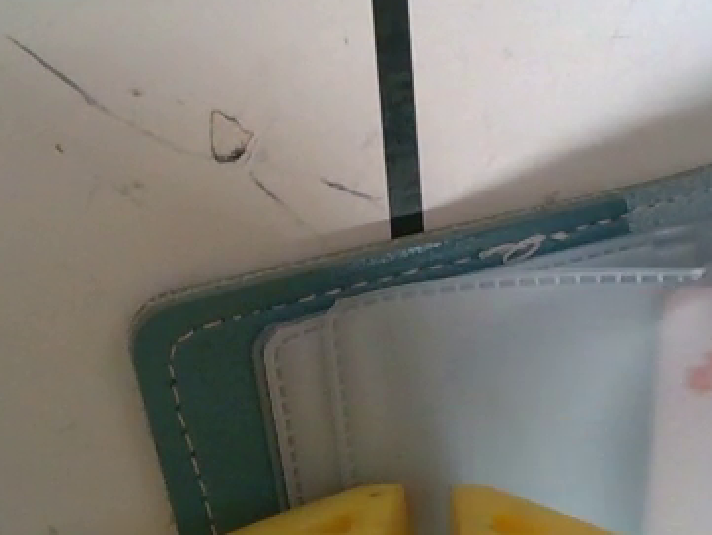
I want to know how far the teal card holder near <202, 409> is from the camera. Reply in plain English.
The depth of the teal card holder near <202, 409> is 8.3cm.
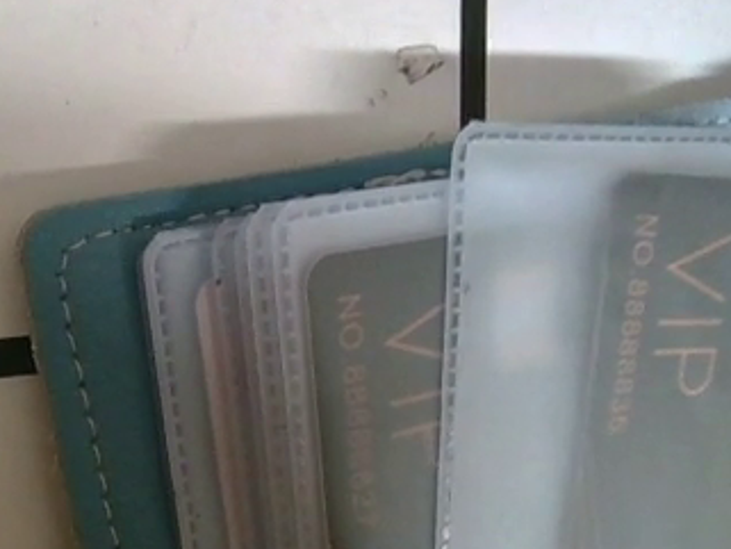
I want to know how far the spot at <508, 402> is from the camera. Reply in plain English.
The depth of the spot at <508, 402> is 9.9cm.
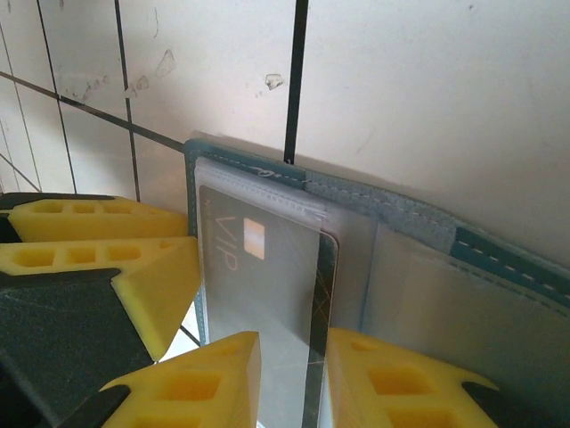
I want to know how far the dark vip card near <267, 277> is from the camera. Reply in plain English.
The depth of the dark vip card near <267, 277> is 10.5cm.
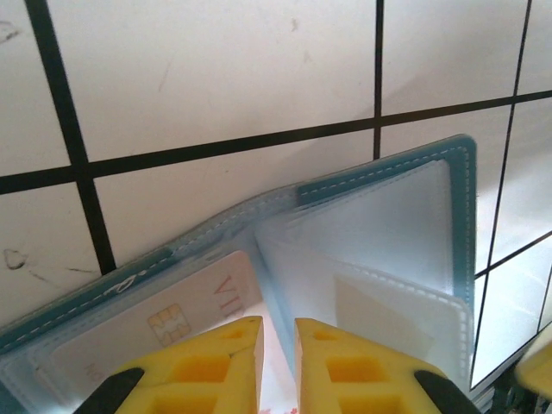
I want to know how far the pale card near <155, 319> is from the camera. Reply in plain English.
The depth of the pale card near <155, 319> is 9.7cm.
